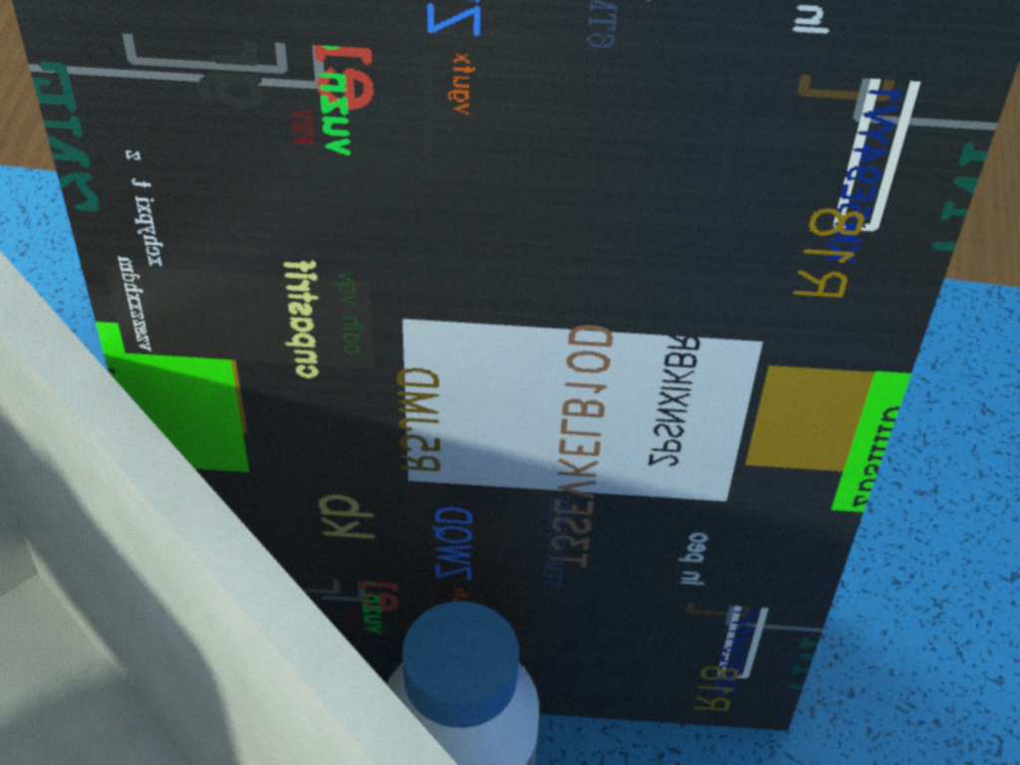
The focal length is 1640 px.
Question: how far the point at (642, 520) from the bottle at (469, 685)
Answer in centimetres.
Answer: Around 6.3 centimetres

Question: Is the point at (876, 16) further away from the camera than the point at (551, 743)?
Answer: No

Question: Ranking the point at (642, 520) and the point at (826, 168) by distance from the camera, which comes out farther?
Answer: The point at (642, 520)

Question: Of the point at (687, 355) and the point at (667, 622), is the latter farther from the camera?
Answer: Yes

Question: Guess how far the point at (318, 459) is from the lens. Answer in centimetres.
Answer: Around 42.1 centimetres

